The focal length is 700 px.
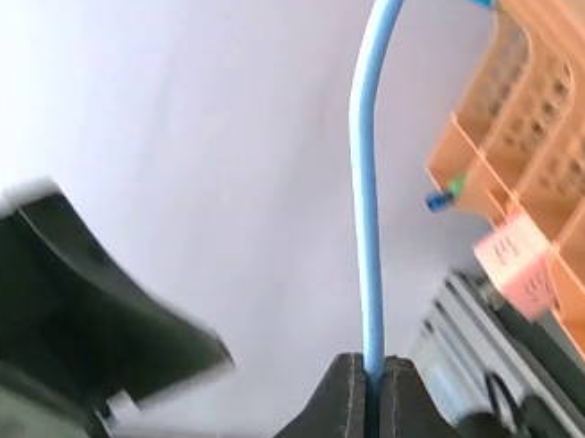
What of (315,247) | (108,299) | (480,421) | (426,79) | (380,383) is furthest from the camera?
(315,247)

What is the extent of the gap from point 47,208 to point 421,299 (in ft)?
1.959

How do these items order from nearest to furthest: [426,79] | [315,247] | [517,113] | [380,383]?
[380,383] < [517,113] < [426,79] < [315,247]

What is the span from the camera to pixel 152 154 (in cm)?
69.5

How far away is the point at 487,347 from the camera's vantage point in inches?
28.21

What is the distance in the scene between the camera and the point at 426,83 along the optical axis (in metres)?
0.708

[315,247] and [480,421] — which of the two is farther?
[315,247]

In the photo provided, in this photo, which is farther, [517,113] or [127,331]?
[517,113]

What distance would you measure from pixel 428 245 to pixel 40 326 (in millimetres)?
567

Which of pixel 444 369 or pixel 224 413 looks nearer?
pixel 444 369

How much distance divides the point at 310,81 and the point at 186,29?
121 mm

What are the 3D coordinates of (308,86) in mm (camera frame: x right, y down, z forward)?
(18, -126, 690)

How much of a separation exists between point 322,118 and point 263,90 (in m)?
0.065

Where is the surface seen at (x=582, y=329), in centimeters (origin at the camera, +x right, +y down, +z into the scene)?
(24.0, 9.1, 55.0)

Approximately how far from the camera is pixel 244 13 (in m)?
0.651

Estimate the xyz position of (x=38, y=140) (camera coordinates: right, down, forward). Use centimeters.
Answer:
(-22.4, -6.8, 67.1)

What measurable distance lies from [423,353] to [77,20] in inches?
20.19

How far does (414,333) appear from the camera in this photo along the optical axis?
2.817 ft

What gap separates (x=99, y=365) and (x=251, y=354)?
533 millimetres

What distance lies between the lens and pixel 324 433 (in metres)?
0.095

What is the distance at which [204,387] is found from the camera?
2.741ft

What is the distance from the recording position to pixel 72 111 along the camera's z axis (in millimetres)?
665

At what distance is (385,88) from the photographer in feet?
2.307
